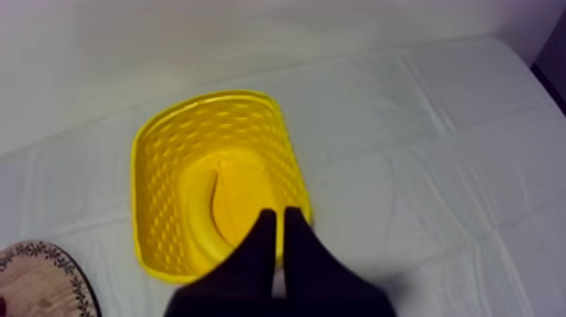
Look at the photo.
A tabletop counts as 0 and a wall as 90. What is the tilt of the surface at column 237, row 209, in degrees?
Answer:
about 1°
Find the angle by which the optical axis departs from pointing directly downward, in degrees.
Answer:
about 31°
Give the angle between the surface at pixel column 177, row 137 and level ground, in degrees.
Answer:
about 85°
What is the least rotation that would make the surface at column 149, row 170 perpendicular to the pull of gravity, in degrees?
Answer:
about 86°
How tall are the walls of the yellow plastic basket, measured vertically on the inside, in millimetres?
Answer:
about 105 millimeters
